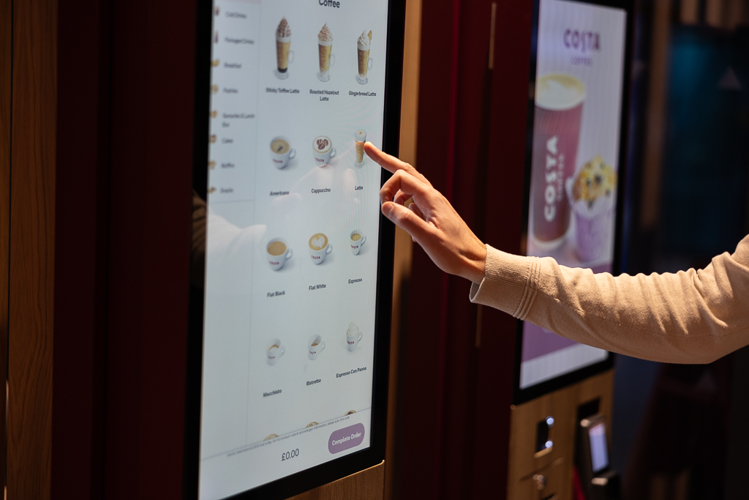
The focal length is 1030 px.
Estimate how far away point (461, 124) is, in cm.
174.3
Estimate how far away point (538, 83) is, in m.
1.821
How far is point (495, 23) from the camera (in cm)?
171.0
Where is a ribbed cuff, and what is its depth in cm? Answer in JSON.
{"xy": [505, 282], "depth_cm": 141.1}
